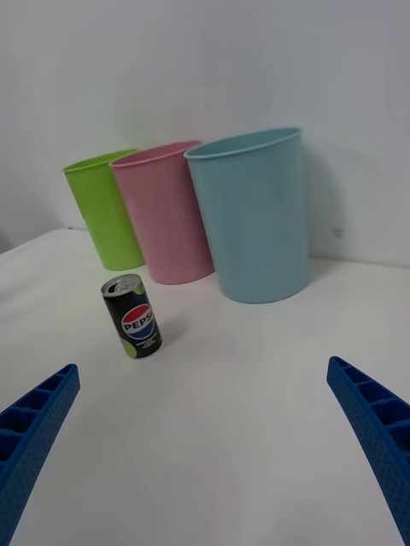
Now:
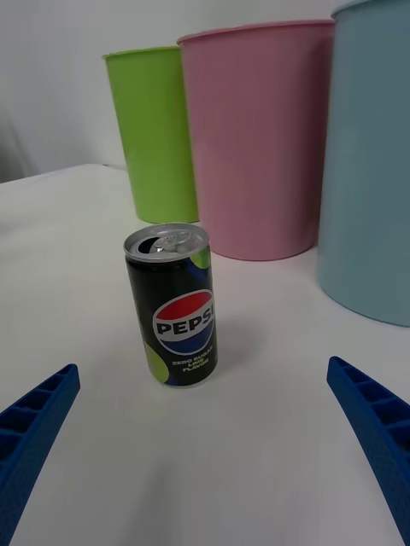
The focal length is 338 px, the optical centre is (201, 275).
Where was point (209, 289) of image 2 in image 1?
[147, 303]
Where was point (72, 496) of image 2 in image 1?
[98, 410]
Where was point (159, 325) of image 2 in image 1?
[125, 325]
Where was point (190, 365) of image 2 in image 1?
[145, 344]
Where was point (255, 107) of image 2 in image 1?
[160, 198]
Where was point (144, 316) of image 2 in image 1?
[117, 323]
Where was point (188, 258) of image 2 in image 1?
[132, 291]
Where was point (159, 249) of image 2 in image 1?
[118, 289]
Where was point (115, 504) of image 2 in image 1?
[119, 408]
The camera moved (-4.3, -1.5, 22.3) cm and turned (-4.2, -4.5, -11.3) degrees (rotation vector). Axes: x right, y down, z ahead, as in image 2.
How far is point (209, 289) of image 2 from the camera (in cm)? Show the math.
In image 1: (147, 303)
Lens distortion: small
Without the rotation = (147, 303) rotated by (4.2, 4.5, 11.3) degrees = (172, 270)
Shift in x = 172 - 209 = -37 px
Pixels from centre = 172 - 201 = -29 px
Depth = (focal length · move right - pixels from centre · move ahead) / shift = (338 · (-4.3) - (-29) · 22.3) / (-37) = (-1453.4 - (-646.7)) / (-37) = -806.7 / (-37) = 21.8 cm
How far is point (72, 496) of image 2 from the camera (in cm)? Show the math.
In image 1: (98, 410)
Lens distortion: too large to triangulate
Depth ≈ 17.6 cm
